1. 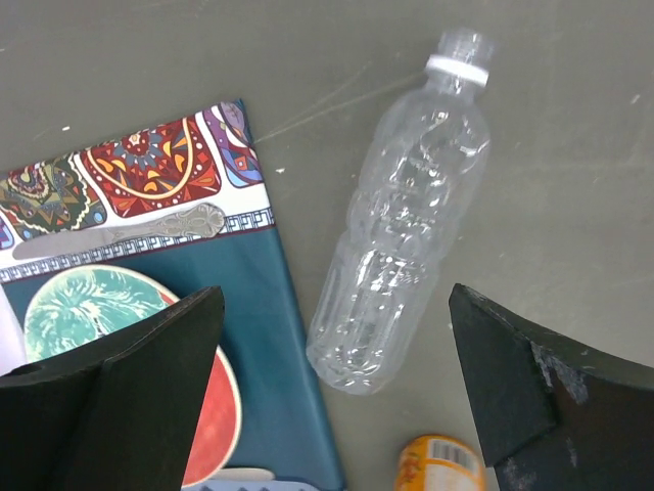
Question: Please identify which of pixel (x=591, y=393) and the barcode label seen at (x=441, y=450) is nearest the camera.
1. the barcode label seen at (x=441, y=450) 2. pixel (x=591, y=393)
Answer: 2.

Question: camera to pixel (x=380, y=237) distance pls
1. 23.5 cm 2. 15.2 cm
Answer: 1.

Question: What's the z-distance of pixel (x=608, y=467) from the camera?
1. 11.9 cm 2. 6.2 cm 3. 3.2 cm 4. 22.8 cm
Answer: 2.

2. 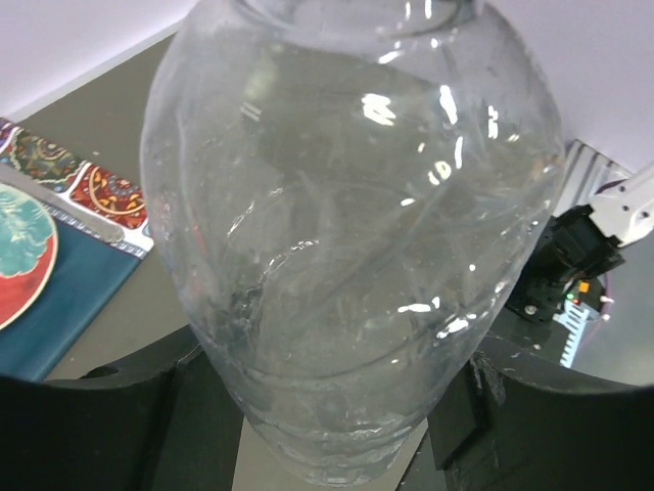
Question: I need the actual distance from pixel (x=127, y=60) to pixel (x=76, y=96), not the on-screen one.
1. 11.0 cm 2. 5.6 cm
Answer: 1.

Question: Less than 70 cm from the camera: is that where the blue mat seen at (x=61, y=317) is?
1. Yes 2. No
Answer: 1.

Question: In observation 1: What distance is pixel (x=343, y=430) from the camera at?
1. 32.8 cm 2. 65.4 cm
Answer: 1.

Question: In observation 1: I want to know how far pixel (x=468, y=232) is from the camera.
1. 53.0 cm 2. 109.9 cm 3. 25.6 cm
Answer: 3.

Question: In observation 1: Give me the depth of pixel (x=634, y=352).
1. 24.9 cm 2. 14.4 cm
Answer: 1.

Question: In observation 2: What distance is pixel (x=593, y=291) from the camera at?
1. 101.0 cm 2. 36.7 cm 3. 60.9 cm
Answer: 3.

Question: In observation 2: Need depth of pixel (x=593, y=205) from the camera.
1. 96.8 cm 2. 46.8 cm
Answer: 2.

